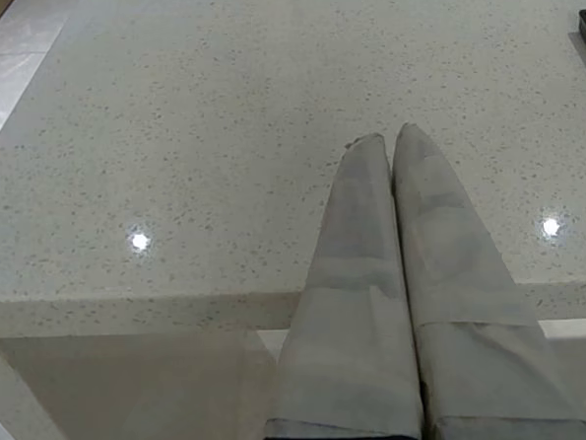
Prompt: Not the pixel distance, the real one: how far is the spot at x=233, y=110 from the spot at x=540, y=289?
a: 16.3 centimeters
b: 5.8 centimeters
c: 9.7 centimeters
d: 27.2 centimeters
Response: d

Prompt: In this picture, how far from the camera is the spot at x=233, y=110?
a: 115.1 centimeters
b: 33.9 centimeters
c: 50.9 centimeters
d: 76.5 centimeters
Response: c

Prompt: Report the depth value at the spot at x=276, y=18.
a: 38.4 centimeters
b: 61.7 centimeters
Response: b

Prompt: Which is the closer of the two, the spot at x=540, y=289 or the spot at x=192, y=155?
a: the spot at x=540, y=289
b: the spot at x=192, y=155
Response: a

